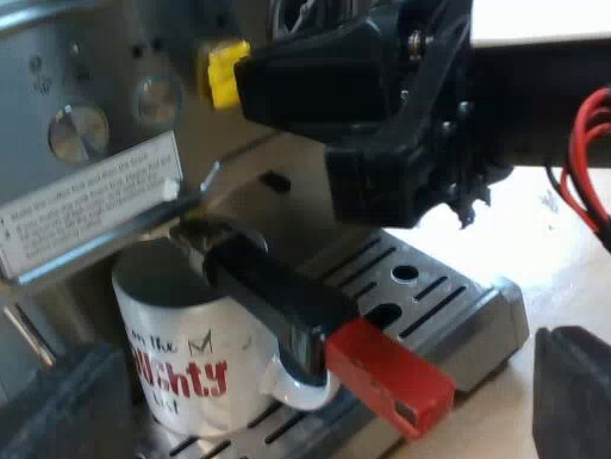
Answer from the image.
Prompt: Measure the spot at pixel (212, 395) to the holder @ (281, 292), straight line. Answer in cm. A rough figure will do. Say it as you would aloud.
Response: thirteen centimetres

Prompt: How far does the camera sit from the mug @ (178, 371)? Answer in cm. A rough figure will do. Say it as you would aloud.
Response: thirty-seven centimetres

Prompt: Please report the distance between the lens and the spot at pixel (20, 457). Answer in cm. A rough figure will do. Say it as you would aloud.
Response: eight centimetres

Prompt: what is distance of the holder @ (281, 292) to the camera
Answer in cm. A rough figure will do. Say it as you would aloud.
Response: twenty-eight centimetres

